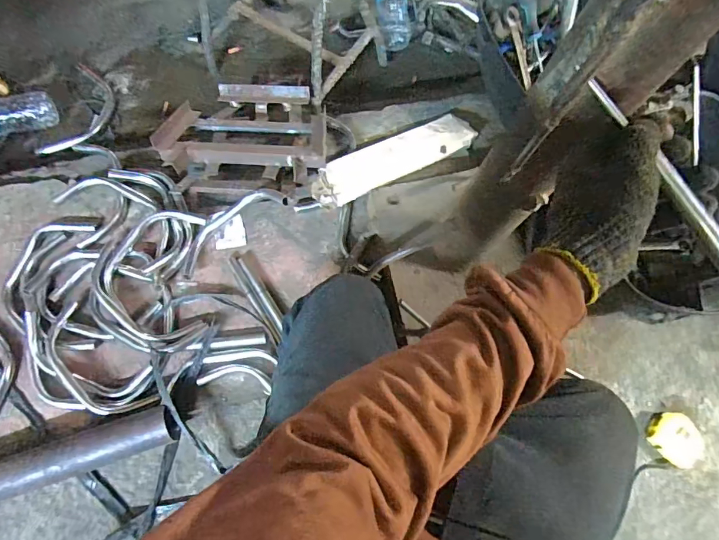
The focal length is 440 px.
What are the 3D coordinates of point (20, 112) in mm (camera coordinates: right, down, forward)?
(-772, -359, 971)

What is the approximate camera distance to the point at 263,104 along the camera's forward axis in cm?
90.9

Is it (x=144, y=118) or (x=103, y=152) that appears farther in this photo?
(x=144, y=118)

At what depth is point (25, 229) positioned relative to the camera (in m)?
0.821

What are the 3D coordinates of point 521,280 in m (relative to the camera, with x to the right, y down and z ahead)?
(0.113, 0.007, 0.314)

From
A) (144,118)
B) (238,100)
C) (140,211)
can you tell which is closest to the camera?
(140,211)

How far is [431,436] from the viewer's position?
28.1 cm

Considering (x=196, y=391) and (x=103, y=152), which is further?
(x=103, y=152)

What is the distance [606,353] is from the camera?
0.794 meters

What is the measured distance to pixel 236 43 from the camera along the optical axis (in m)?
1.175

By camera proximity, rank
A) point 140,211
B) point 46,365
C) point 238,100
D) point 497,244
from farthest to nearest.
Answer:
1. point 238,100
2. point 140,211
3. point 46,365
4. point 497,244

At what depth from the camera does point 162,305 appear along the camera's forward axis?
0.758 m

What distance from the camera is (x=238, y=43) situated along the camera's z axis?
1.189 metres

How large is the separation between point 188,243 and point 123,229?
5.08 inches

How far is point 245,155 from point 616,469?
2.463 ft

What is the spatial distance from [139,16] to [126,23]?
0.040m

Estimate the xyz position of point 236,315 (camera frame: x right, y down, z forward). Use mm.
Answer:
(-220, 80, 775)

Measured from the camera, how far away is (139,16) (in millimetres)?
1146

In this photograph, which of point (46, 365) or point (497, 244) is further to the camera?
point (46, 365)

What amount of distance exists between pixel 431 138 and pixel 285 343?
0.495 metres

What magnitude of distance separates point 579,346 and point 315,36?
2.479ft

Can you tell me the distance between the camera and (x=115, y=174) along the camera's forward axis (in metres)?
0.807

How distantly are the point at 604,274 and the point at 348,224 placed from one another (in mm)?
563
